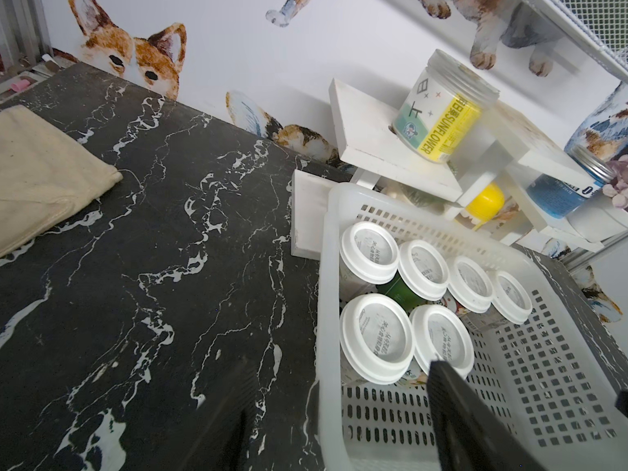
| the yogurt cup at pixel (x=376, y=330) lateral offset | 2.7 cm right |
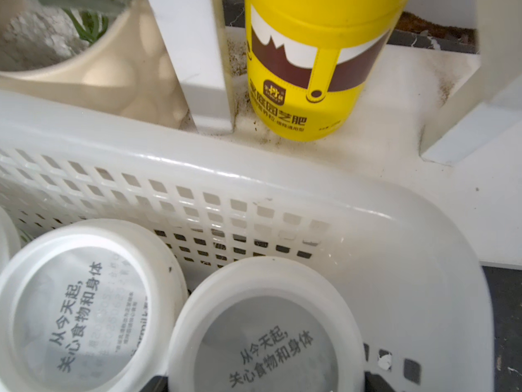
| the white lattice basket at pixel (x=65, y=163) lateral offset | 7.7 cm left |
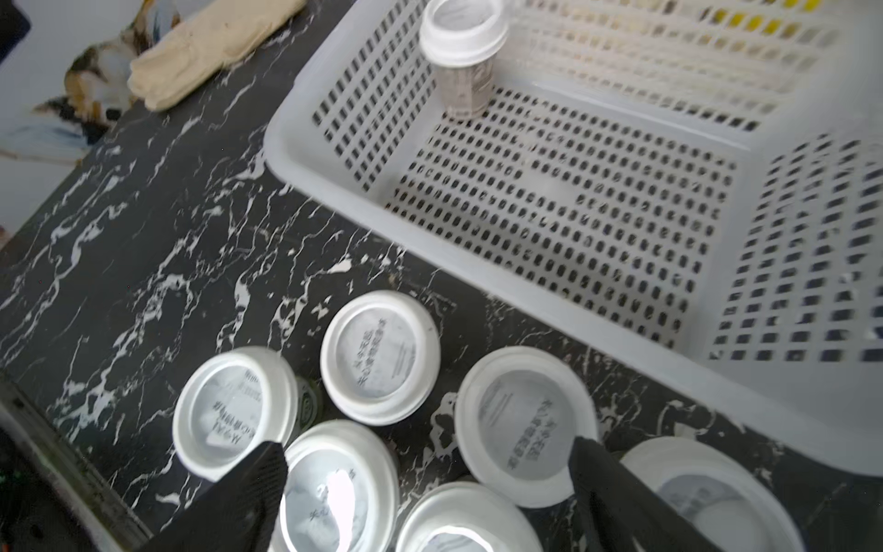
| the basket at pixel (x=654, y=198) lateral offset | 18.6 cm right |
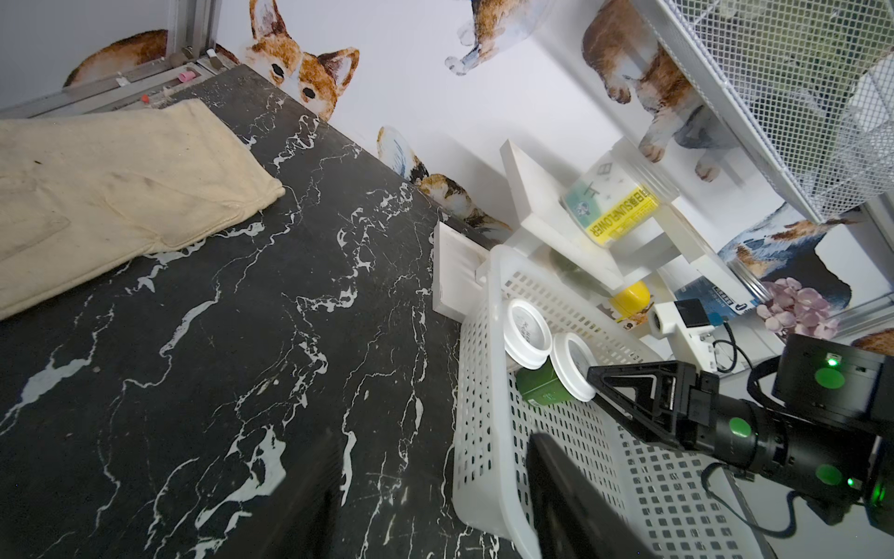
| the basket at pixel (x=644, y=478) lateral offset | 26.5 cm right |
